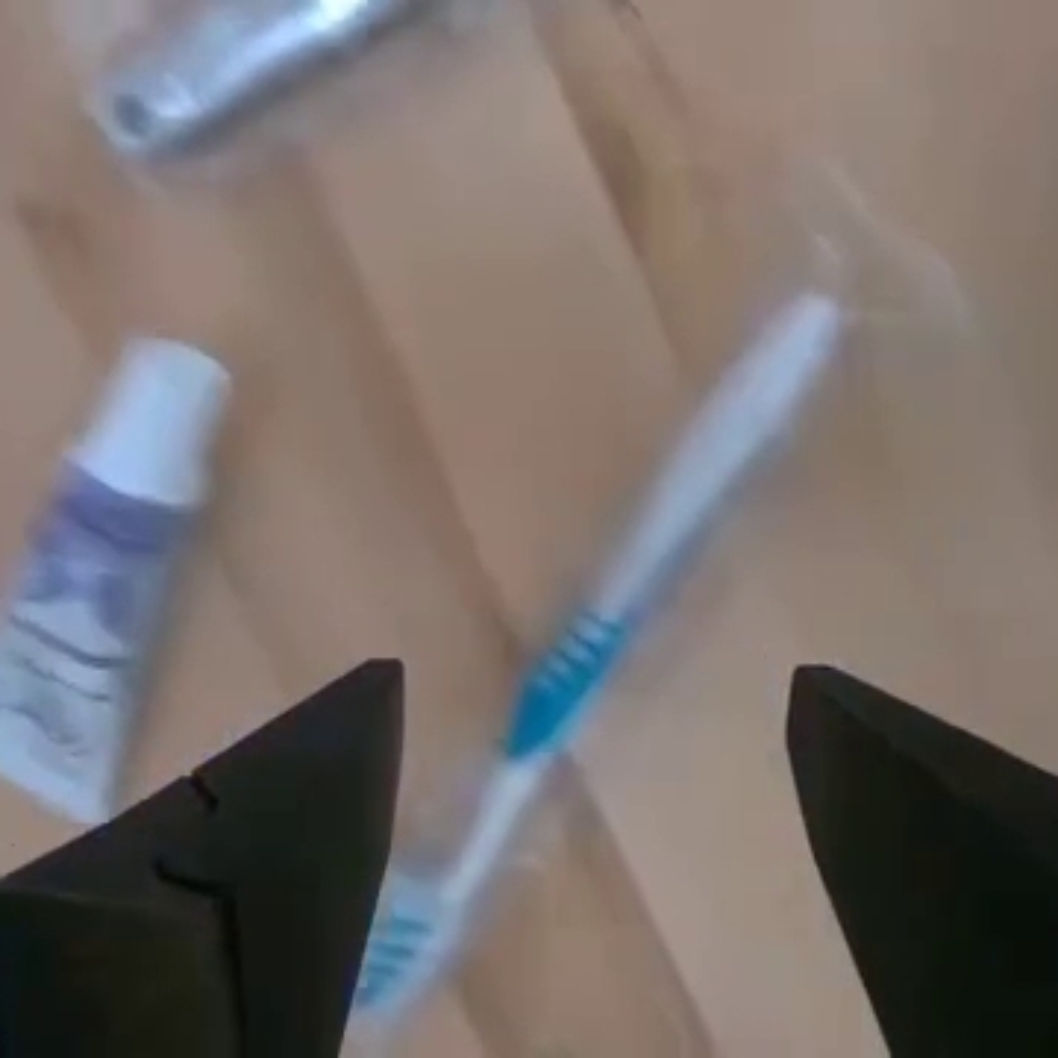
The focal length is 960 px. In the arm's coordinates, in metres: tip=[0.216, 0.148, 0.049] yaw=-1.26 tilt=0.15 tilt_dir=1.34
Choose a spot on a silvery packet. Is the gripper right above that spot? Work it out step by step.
Silvery packet: at (254, 60)
Spot straight below the gripper: (627, 559)
Error right in the picture ≈ -0.058 m
Error up in the picture ≈ 0.077 m
Picture right, in the arm's axes = (cos(yaw), sin(yaw)) = (cos(-1.26), sin(-1.26)) = (0.306, -0.952)
Picture up, in the arm's axes = (-sin(yaw), cos(yaw)) = (0.952, 0.306)
Move = error right × picture right + error up × picture up = -0.058 × (0.306, -0.952) + 0.077 × (0.952, 0.306) = (0.056, 0.079) m
Target = tip + move = (0.216, 0.148) + (0.056, 0.079) = (0.272, 0.227) m
Length of the move = √(0.056² + 0.079²) = 0.097 m
Lined up (within 0.02 m)? 0.097 ≥ 0.02, so no
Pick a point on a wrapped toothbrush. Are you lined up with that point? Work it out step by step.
Wrapped toothbrush: at (665, 545)
Spot straight below the gripper: (627, 559)
Error right in the picture ≈ 0.006 m
Error up in the picture ≈ 0.002 m
Picture right, in the arm's axes = (cos(yaw), sin(yaw)) = (cos(-1.26), sin(-1.26)) = (0.306, -0.952)
Picture up, in the arm's axes = (-sin(yaw), cos(yaw)) = (0.952, 0.306)
Move = error right × picture right + error up × picture up = 0.006 × (0.306, -0.952) + 0.002 × (0.952, 0.306) = (0.004, -0.005) m
Target = tip + move = (0.216, 0.148) + (0.004, -0.005) = (0.220, 0.143) m
Length of the move = √(0.004² + (-0.005)²) = 0.006 m
Lined up (within 0.02 m)? 0.006 < 0.02, so yes
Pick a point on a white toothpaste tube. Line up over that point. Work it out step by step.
White toothpaste tube: at (95, 601)
Spot straight below the gripper: (627, 559)
Error right in the picture ≈ -0.088 m
Error up in the picture ≈ -0.008 m
Picture right, in the arm's axes = (cos(yaw), sin(yaw)) = (cos(-1.26), sin(-1.26)) = (0.306, -0.952)
Picture up, in the arm's axes = (-sin(yaw), cos(yaw)) = (0.952, 0.306)
Move = error right × picture right + error up × picture up = -0.088 × (0.306, -0.952) + (-0.008) × (0.952, 0.306) = (-0.035, 0.081) m
Target = tip + move = (0.216, 0.148) + (-0.035, 0.081) = (0.181, 0.229) m
Length of the move = √((-0.035)² + 0.081²) = 0.088 m
Already lined up (within 0.02 m)? 0.088 ≥ 0.02, so no
